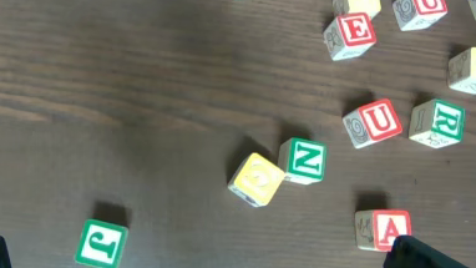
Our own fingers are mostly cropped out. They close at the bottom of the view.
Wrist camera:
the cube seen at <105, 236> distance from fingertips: 0.208 m
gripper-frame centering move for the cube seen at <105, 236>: left by 0.063 m and down by 0.130 m
